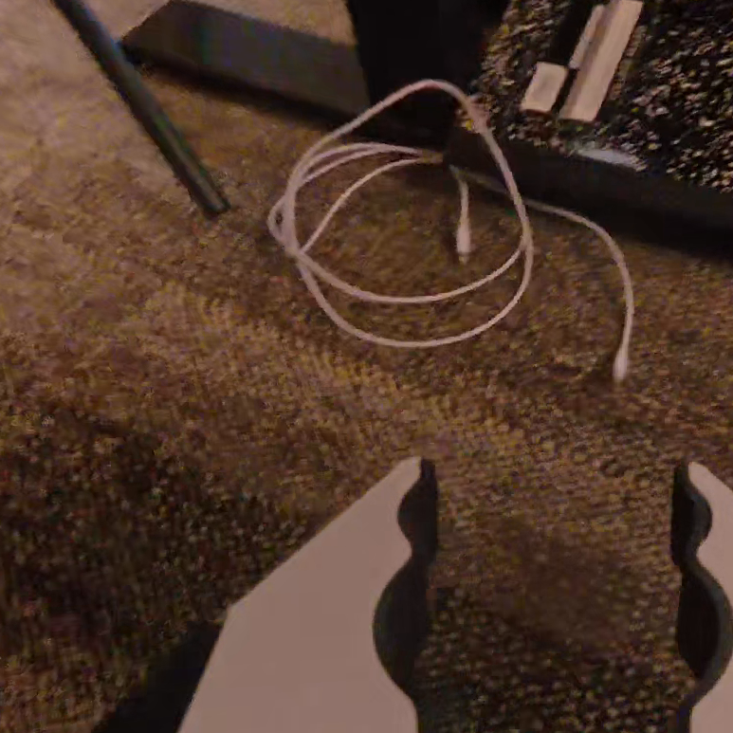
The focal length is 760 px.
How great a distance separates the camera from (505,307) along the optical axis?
52.7 centimetres

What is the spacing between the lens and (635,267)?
0.524 meters

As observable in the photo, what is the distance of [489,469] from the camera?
447 mm

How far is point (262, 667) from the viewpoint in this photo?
0.087 meters

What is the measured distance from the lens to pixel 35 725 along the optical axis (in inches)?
16.20

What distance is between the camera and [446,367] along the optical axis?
506 millimetres

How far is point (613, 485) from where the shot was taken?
42.0 centimetres

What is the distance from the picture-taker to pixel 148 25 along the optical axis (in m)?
0.770

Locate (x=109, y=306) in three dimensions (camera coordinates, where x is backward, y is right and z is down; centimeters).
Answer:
(-60.4, -16.2, -3.0)

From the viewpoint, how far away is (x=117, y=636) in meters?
0.435

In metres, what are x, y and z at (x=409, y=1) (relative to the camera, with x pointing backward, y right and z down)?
(-0.559, 0.039, -0.223)

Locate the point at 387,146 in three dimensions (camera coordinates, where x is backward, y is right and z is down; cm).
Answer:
(-63.9, 2.7, -15.6)
